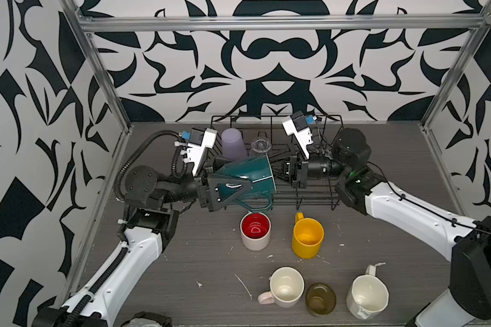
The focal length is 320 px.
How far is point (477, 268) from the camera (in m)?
0.44
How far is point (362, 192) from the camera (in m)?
0.61
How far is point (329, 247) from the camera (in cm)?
90.3
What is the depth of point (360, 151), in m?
0.59
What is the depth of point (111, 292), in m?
0.46
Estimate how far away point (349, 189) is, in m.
0.64
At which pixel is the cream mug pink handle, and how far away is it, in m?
(286, 289), 0.834 m
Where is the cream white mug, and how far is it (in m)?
(367, 296), 0.824 m
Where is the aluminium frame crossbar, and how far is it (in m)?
(265, 23), 0.954 m
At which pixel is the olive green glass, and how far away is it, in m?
(321, 299), 0.822 m
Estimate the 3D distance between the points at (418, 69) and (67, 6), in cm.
111.1
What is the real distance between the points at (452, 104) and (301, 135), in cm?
78.6
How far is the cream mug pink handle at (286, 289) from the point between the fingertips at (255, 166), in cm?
37.5
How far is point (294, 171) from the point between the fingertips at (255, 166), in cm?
8.3
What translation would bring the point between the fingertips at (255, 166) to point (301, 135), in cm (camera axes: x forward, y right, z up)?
-2.6, 9.4, 6.3
